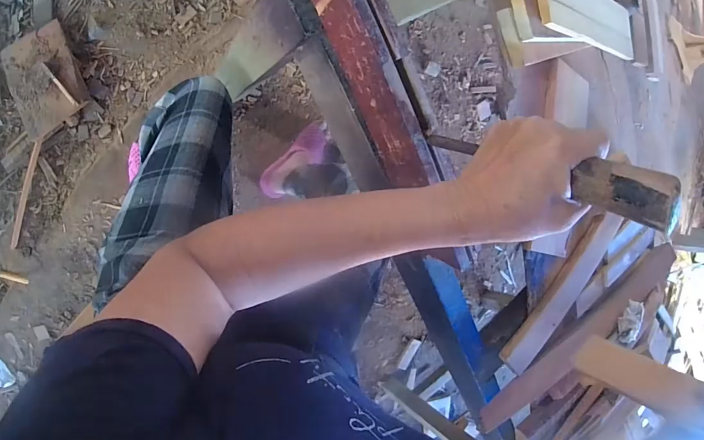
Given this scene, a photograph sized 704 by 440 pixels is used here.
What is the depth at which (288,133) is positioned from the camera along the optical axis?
101.2cm

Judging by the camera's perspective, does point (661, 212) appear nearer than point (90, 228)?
Yes

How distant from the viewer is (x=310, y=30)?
352 millimetres

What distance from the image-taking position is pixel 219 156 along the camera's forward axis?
536 mm

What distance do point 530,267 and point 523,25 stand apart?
1.100ft

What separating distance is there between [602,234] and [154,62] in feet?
3.485

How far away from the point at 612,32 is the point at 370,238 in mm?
559

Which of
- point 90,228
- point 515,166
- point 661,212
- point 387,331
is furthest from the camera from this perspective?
point 387,331

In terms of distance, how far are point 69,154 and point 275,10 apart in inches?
30.66

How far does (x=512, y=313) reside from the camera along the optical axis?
573mm

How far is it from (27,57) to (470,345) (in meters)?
1.127

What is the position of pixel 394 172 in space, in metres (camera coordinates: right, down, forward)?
(0.042, -0.047, 0.390)

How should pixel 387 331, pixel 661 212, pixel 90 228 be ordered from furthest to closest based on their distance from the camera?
pixel 387 331
pixel 90 228
pixel 661 212

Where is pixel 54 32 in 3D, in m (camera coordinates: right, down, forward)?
(-0.746, -0.435, 0.684)

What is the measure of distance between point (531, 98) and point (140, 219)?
1.758 feet

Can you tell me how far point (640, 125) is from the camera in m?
1.941

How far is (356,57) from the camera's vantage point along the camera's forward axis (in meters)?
0.338

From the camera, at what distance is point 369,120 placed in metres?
0.378

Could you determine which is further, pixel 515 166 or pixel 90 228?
pixel 90 228

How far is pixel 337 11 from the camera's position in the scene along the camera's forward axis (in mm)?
321

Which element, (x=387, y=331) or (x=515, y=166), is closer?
(x=515, y=166)

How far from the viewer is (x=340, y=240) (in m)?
0.262

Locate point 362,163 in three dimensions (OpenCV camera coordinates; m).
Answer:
(0.012, -0.063, 0.435)
